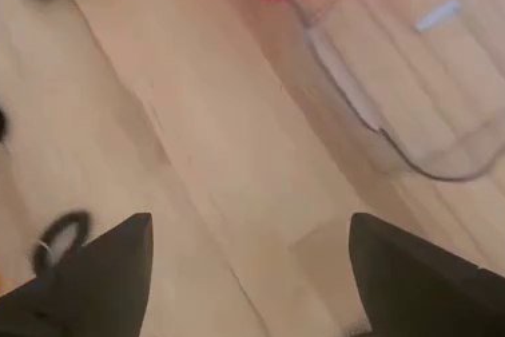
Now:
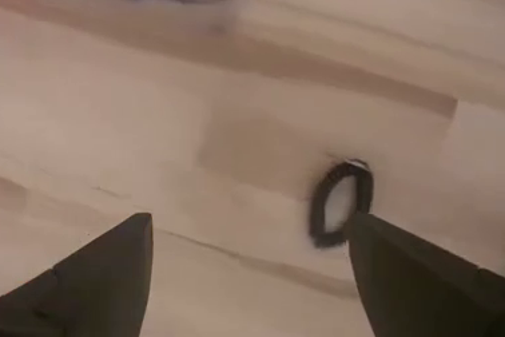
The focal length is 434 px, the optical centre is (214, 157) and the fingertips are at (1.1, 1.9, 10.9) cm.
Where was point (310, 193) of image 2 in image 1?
[351, 334]
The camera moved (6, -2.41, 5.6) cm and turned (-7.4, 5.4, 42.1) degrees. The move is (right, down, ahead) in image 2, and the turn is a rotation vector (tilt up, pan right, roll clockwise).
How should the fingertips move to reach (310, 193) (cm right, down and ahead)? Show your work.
Match in image 1: (351, 334)
Lens distortion: small
Corrected for the turn = (351, 334) rotated by (7.4, -5.4, -42.1) degrees = (366, 158)
Disparity in x = 366 - 310 = 56 px
Pixels from centre = 366 - 214 = 152 px
Depth = (focal length · move right - pixels from centre · move ahead) / disparity = (434 · 6 - 152 · 5.6) / 56 = (2604 - 851.2) / 56 = 1752.8 / 56 = 31.3 cm
Right of the camera = (x - centre x) · depth / focal length = (310 - 214) · 31.3 / 434 = 6.9 cm
Down from the camera = (y - centre y) · depth / focal length = (193 - 157) · 31.3 / 434 = 2.6 cm
From the fingertips = (right, down, depth) - fingertips = (6.9, 2.6, 31.3) - (1.1, 1.9, 10.9) = (5.8, 0.7, 20.4) cm
Would closing now pinch that exact spot? no
